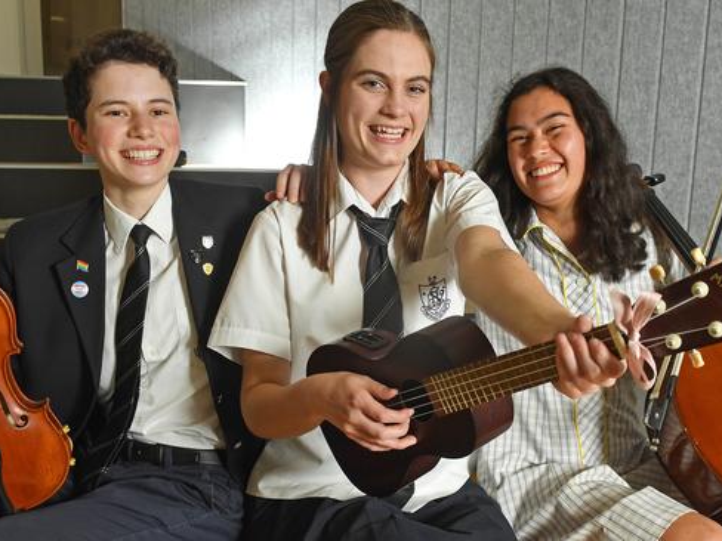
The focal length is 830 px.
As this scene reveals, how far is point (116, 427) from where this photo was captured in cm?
138

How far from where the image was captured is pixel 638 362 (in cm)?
77

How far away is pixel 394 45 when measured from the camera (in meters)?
1.31

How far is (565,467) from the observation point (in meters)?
1.44

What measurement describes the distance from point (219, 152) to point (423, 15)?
123cm

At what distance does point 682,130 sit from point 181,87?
226 cm

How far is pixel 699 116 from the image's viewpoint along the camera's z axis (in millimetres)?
2076

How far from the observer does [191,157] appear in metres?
3.82

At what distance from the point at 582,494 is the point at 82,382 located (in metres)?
0.86

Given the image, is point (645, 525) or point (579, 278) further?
point (579, 278)

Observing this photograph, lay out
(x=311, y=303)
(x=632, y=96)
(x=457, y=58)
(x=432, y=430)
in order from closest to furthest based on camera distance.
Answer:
(x=432, y=430) → (x=311, y=303) → (x=632, y=96) → (x=457, y=58)

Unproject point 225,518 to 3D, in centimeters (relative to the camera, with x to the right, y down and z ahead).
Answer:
(-22, 40, 135)

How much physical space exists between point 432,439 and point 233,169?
259 cm

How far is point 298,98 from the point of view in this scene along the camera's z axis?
153 inches

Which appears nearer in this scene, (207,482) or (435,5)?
(207,482)

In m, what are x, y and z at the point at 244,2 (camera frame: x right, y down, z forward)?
(-0.56, -1.29, 4.01)

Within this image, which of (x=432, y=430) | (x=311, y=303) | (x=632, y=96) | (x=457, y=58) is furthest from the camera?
(x=457, y=58)

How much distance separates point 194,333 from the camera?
56.8 inches

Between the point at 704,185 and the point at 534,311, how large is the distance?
4.15ft

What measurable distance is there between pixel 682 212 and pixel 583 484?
40.8 inches

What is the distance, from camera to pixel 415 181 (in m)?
1.42

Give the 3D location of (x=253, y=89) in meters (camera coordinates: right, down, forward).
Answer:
(-0.52, -0.88, 4.04)

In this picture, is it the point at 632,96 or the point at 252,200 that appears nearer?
the point at 252,200
